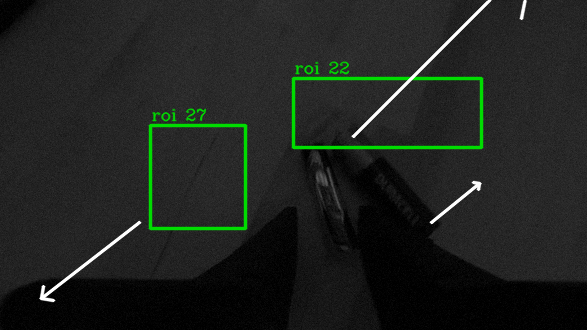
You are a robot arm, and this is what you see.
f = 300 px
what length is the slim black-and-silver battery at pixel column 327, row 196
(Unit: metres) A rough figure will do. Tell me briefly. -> Approximately 0.04 m.
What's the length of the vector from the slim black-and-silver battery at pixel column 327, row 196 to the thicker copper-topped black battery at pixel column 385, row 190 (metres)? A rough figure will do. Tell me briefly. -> Looks like 0.02 m.
